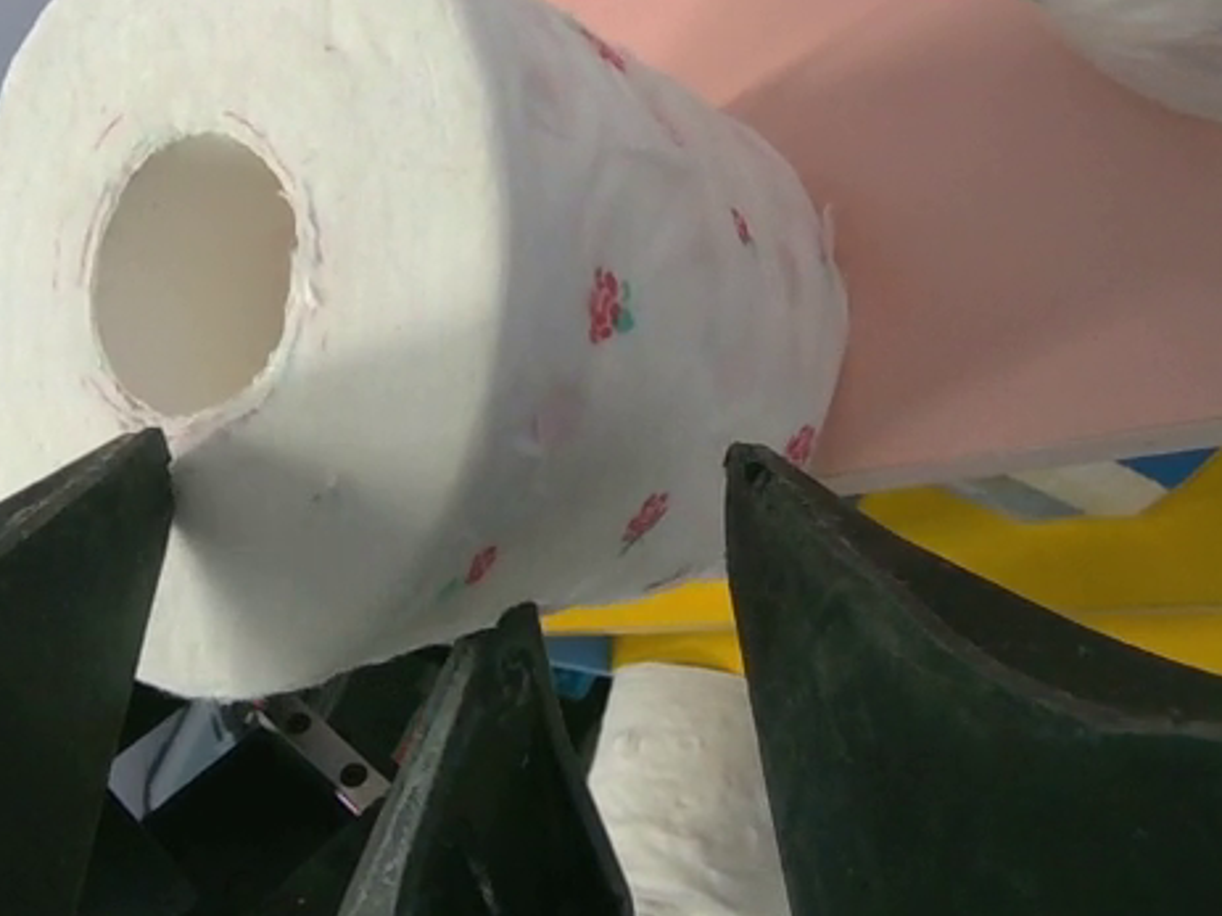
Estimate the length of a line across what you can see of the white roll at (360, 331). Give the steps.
Real size ≈ 10.5 cm
Opposite edges: (145, 680), (558, 13)
Apparent size = √((558 - 145)² + (680 - 13)²) = 785 px
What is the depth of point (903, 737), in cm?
8.3
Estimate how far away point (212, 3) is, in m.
0.15
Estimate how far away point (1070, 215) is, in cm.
18.8
